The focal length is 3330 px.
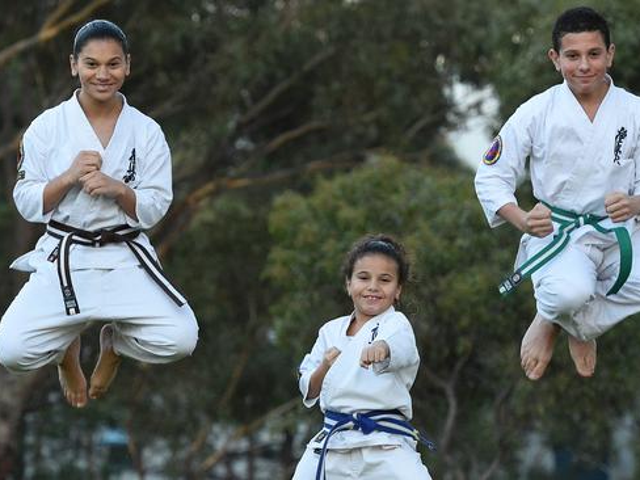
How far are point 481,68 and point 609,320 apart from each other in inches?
1089

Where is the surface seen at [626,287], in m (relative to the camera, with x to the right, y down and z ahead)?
(1.60, 0.25, 17.33)

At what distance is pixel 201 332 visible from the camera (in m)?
51.4

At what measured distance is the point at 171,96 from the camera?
1776 inches

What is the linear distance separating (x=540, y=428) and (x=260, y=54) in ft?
25.4

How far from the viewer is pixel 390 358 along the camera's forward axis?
53.6 feet

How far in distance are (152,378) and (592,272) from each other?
113 ft

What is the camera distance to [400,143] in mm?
45959

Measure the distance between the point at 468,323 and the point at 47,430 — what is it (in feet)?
77.6

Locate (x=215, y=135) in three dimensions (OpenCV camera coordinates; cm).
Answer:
(-145, -145, 4636)

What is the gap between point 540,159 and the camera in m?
17.4

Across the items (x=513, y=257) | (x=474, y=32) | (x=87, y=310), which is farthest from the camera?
(x=474, y=32)

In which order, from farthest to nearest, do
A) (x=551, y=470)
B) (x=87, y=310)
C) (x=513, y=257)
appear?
1. (x=551, y=470)
2. (x=513, y=257)
3. (x=87, y=310)

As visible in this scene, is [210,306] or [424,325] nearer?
[424,325]

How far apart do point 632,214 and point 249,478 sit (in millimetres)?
40302

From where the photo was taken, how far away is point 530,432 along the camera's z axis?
150 feet

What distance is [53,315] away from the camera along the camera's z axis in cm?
1670

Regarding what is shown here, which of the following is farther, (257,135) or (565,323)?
(257,135)

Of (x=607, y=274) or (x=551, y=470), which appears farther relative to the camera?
(x=551, y=470)

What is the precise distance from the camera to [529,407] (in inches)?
1379

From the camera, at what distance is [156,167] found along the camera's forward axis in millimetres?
17027

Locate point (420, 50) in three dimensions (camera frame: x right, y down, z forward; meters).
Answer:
(1.38, -2.60, 45.61)

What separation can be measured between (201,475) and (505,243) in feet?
54.5
